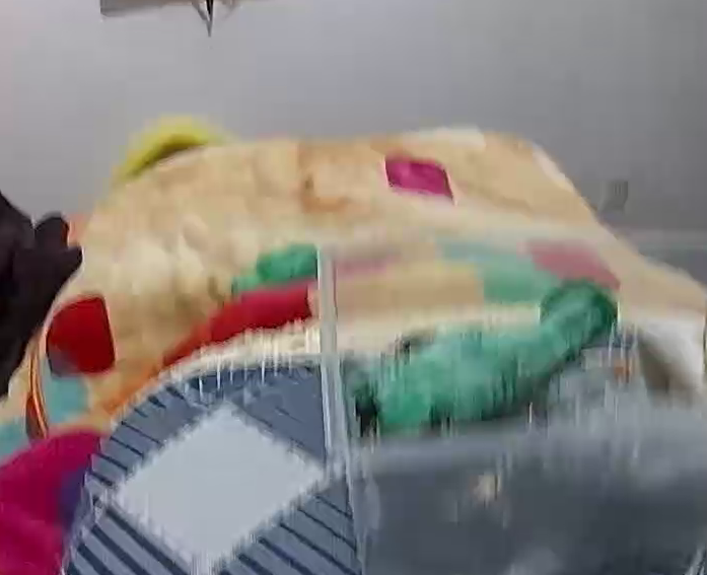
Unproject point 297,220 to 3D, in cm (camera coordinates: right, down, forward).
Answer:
(-6.5, -7.7, 71.0)

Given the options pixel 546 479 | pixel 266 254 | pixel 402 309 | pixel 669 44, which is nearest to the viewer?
pixel 546 479

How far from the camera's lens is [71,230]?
0.804 m

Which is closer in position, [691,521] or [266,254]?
[691,521]

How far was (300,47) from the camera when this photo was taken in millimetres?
1463

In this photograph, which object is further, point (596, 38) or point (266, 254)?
point (596, 38)

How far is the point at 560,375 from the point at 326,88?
1.426 meters

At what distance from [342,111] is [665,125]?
1.016 metres

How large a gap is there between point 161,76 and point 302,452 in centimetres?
137.0

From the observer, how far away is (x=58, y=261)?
663 millimetres

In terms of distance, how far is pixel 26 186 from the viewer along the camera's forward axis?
4.681 feet

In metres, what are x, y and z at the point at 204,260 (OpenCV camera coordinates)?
(-0.162, -0.033, 0.666)

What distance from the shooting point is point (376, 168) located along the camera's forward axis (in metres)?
0.809

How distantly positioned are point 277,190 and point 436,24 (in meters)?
0.972

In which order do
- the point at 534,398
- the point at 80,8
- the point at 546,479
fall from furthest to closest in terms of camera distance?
the point at 80,8 > the point at 534,398 > the point at 546,479

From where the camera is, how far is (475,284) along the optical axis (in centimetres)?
41.0

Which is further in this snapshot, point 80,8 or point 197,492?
point 80,8

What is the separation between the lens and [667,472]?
0.172 m

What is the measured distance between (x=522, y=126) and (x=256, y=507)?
162.0 cm

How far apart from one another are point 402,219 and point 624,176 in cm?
140.9

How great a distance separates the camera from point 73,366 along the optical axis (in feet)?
1.934

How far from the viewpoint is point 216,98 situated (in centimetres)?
146.9

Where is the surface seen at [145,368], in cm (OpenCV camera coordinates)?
(-20.8, 7.2, 59.4)
